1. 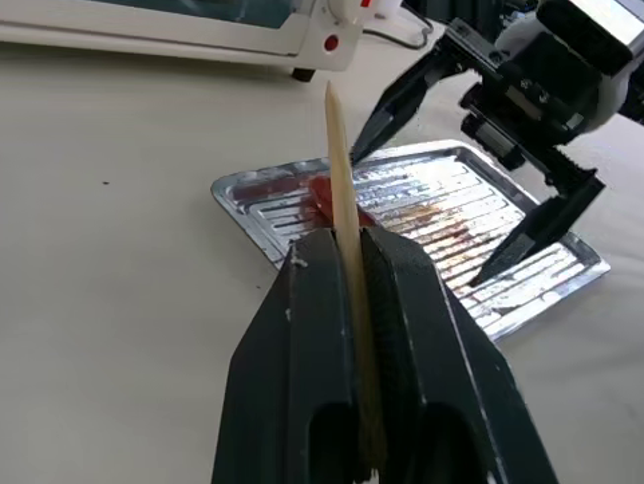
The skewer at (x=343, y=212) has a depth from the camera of 0.100 m.
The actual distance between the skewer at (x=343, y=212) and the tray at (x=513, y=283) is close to 0.219 m.
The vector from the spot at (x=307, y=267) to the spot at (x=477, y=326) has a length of 0.025 m.
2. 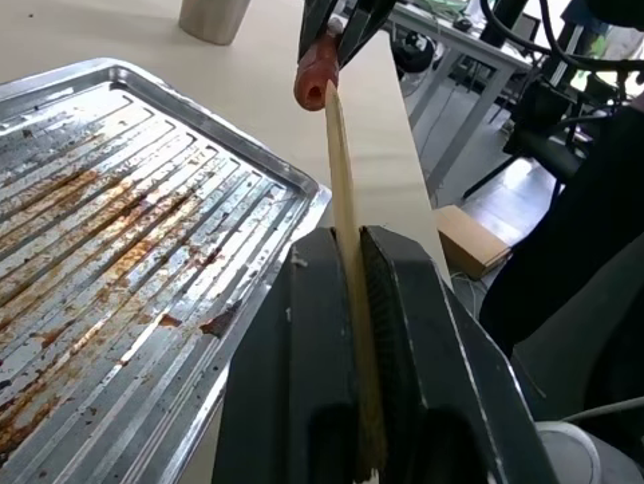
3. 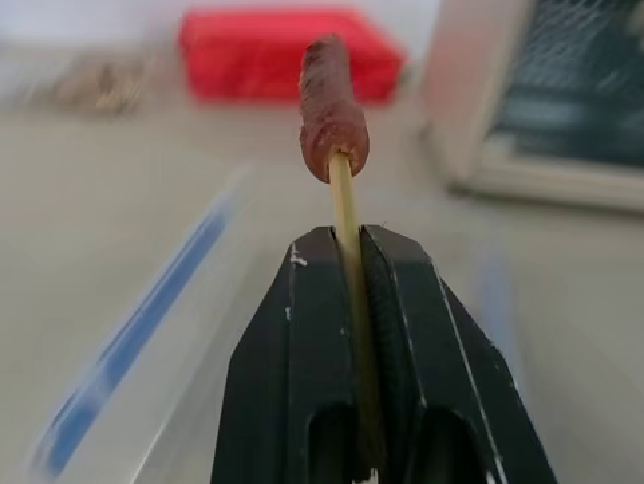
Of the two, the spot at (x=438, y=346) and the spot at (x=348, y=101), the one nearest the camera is the spot at (x=438, y=346).
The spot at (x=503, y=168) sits 0.392 m from the camera.
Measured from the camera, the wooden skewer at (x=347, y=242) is 0.091 m away.
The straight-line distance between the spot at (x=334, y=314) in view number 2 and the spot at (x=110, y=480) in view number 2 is 0.099 m.
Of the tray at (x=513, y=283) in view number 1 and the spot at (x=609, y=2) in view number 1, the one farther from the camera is the tray at (x=513, y=283) in view number 1.
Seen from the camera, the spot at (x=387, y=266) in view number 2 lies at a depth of 0.076 m.
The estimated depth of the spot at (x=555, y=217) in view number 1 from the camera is 0.262 m.
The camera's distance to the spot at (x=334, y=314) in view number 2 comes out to 0.068 m.
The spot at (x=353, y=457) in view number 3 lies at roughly 0.064 m from the camera.
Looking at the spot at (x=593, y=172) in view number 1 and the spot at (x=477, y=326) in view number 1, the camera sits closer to the spot at (x=477, y=326) in view number 1.
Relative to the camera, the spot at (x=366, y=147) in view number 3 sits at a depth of 0.119 m.
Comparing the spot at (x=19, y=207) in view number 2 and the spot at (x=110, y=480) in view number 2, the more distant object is the spot at (x=19, y=207) in view number 2.
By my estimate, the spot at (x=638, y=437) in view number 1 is 0.236 m from the camera.
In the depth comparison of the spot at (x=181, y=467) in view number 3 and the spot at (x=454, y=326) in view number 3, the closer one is the spot at (x=454, y=326) in view number 3.
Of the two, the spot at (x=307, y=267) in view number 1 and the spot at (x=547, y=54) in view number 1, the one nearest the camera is the spot at (x=307, y=267) in view number 1.
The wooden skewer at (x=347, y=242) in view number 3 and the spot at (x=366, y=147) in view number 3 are 0.036 m apart.
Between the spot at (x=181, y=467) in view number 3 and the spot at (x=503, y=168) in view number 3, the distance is 0.301 m.
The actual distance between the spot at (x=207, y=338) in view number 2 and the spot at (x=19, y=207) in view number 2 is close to 0.087 m.
